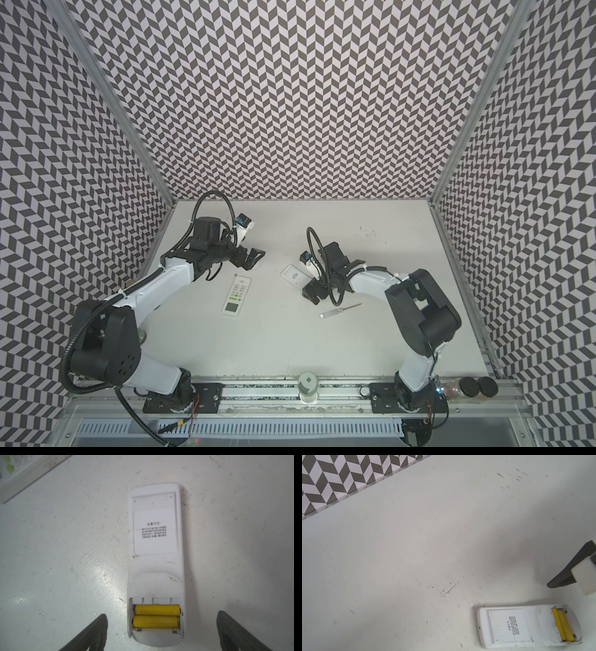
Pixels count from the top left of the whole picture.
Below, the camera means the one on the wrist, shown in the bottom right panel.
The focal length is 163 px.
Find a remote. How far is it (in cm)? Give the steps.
Location: (527, 629)
Endpoints: (478, 628), (580, 624)
Size in the image = √((580 - 478)² + (628 - 624)²) = 102 px
Physical size ≈ 14.9 cm
Depth = focal length · physical size / size in the image = 163 · 14.9 / 102 = 23.8 cm
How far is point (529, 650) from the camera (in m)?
0.241
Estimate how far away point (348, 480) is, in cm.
36.3
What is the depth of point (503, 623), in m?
0.249
